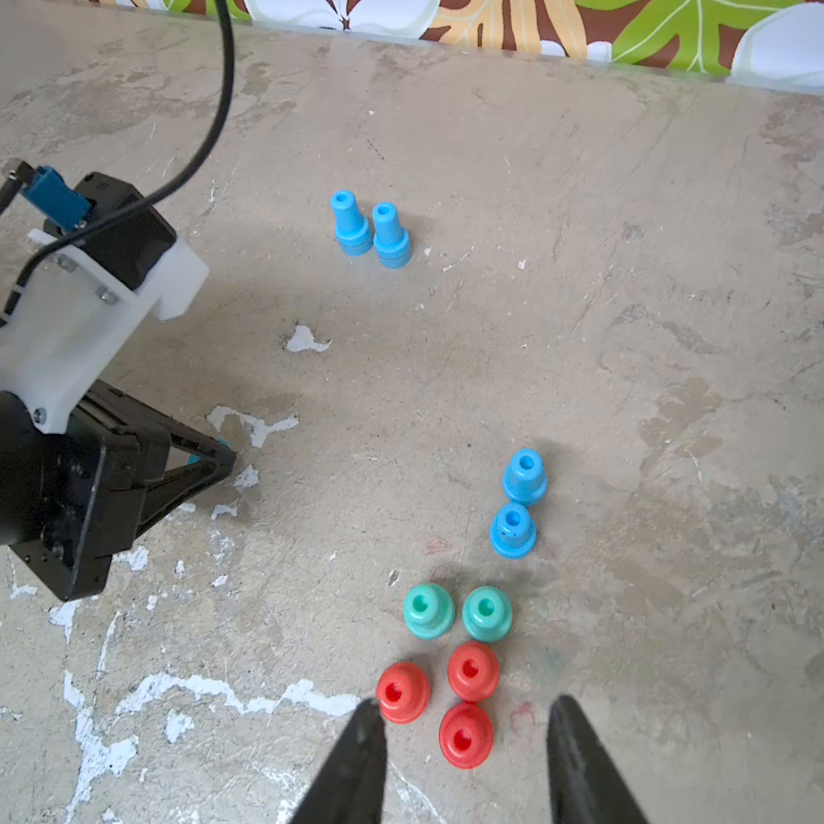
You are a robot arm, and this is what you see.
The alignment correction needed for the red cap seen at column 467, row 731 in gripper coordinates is 0.1 inches to the right and 4.6 inches down.
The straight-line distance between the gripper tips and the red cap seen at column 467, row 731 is 5.6 inches.
